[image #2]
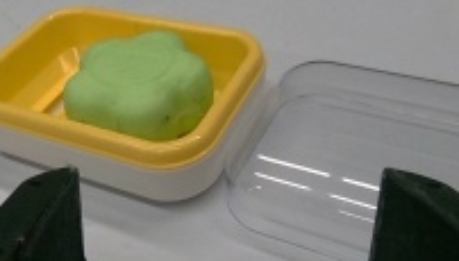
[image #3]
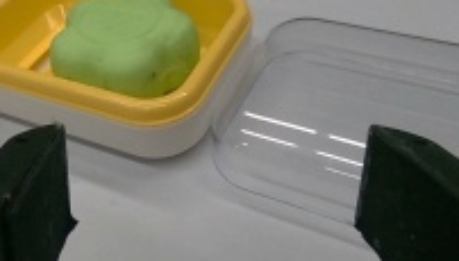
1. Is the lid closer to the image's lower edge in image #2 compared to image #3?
yes
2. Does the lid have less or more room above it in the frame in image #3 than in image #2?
less
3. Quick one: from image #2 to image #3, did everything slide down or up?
up
